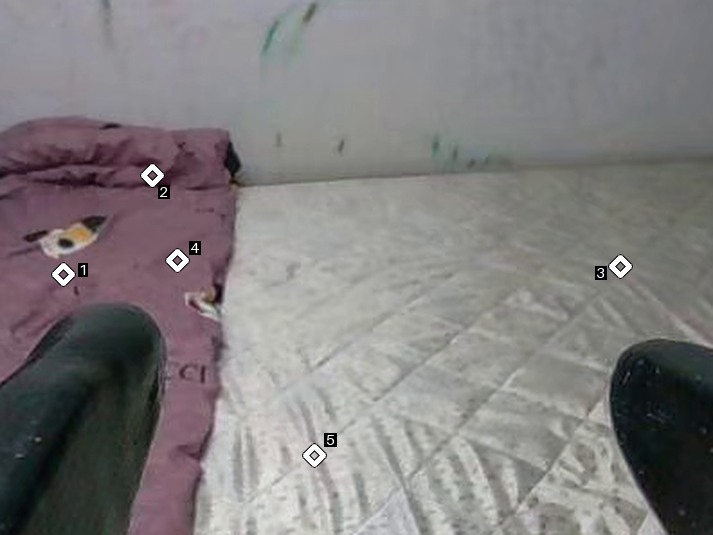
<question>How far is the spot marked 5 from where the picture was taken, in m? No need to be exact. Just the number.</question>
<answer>0.68</answer>
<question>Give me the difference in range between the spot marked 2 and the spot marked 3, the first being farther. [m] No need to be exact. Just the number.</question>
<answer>0.19</answer>
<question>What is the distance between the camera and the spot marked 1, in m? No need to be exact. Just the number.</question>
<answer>0.98</answer>
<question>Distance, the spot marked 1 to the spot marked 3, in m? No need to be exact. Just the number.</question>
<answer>0.77</answer>
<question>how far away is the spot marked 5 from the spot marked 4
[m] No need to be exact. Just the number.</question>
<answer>0.42</answer>
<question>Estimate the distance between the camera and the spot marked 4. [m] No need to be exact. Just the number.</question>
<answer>1.00</answer>
